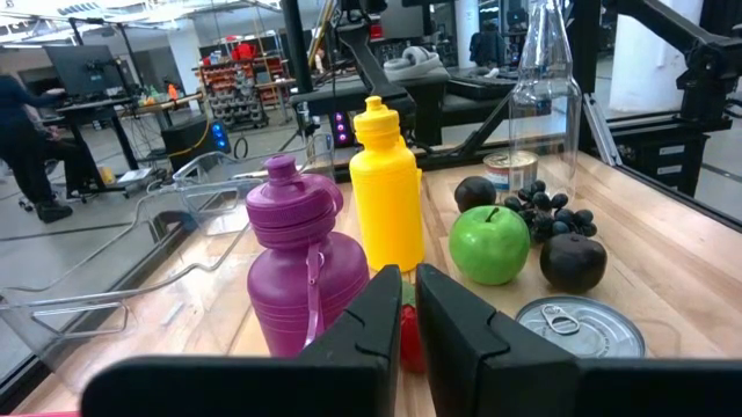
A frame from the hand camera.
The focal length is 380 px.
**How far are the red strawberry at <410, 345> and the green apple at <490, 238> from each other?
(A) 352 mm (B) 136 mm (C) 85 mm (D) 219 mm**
B

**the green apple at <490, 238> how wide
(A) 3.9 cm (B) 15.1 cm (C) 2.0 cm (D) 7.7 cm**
D

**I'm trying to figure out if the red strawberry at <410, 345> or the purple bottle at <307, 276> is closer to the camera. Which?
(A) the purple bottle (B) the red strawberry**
A

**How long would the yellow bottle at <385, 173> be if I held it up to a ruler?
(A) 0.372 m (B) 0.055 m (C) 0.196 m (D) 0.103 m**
C

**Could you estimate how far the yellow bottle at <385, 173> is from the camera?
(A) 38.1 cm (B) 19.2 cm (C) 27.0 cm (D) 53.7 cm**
A

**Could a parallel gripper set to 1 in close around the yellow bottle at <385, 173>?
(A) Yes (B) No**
B

